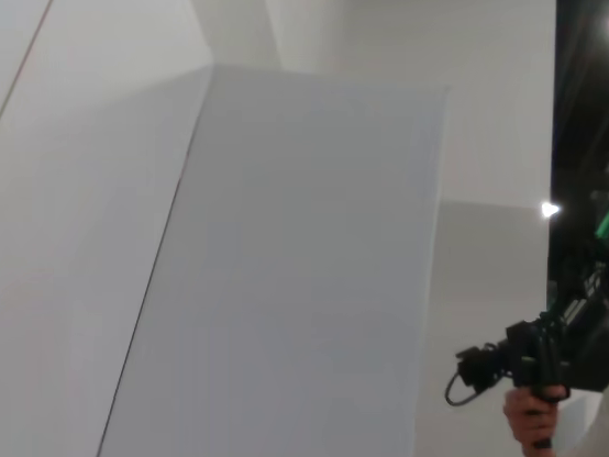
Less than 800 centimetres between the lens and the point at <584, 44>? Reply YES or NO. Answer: YES
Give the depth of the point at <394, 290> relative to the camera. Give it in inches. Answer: approximately 34.7 inches
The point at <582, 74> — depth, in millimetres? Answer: approximately 4077 millimetres
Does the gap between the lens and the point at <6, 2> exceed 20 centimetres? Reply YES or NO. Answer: YES
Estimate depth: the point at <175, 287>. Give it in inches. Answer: approximately 35.0 inches
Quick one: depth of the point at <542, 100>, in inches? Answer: approximately 87.6 inches
